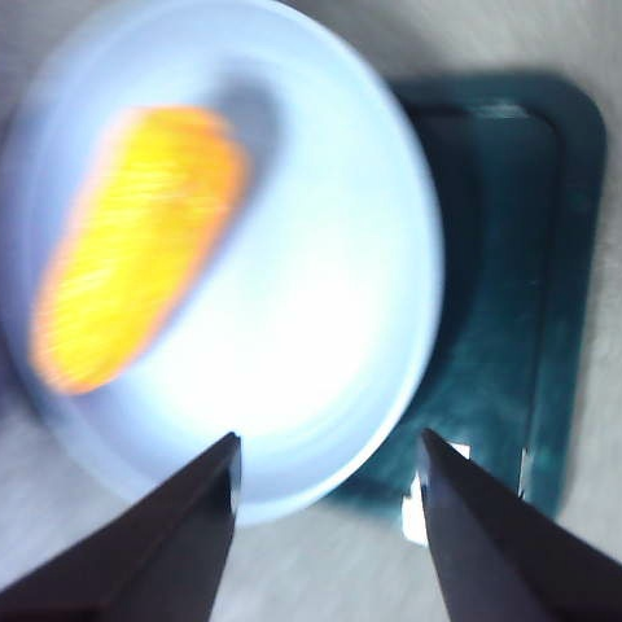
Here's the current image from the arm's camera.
Using the orange-yellow corn as the anchor, say whether the light-blue plate at column 331, row 312 is right or left of it in the image.
right
Which way sideways should the black tray at column 525, row 259 move so that it sits halfway across the photo horizontally?
left
what vertical direction in the picture gets the gripper away from the orange-yellow corn, down or up?
down
